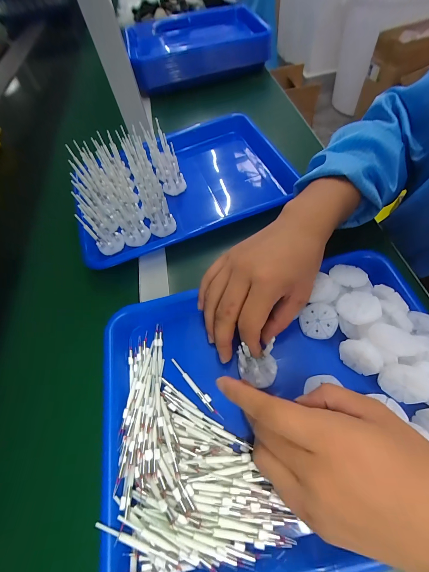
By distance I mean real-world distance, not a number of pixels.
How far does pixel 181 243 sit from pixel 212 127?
10.21 inches

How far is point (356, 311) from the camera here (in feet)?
0.822

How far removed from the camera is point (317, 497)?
161 millimetres

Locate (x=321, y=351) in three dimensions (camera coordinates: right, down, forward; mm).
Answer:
(115, 70, 271)

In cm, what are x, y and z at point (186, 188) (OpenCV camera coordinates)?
(-4.7, -16.1, 41.9)

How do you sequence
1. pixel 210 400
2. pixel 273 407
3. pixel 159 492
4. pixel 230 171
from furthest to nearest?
pixel 230 171, pixel 210 400, pixel 159 492, pixel 273 407

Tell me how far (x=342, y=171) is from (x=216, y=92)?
0.492 m

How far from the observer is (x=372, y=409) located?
0.603 ft

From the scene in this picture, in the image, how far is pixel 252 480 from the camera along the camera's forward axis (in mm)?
212

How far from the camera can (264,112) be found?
633mm

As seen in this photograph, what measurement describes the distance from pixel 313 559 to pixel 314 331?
177 millimetres

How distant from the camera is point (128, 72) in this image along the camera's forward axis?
0.395 metres

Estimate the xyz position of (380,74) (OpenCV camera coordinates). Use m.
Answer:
(0.846, -1.077, 1.290)

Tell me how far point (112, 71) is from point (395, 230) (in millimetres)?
474

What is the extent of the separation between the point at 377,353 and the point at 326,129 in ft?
6.014

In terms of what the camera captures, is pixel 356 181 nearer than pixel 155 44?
Yes

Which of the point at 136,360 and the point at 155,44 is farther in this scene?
the point at 155,44

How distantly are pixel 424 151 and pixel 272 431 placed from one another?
1.079 feet

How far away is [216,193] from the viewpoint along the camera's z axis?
0.410 m

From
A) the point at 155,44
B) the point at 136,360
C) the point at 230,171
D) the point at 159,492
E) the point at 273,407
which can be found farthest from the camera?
the point at 155,44

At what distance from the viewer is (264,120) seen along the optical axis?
2.131 ft

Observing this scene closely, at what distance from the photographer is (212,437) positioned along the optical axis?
230mm

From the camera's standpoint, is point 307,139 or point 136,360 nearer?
point 136,360
